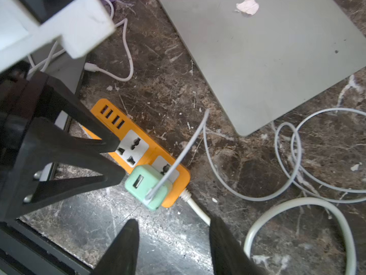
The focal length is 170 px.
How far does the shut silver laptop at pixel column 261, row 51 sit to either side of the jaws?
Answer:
Right: 0.120 metres.
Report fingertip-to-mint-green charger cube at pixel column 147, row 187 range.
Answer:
Approx. 0.074 metres.
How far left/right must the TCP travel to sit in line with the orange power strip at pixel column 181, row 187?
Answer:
Right: 0.008 metres.
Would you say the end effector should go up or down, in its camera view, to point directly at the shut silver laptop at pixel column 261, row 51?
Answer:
Up.
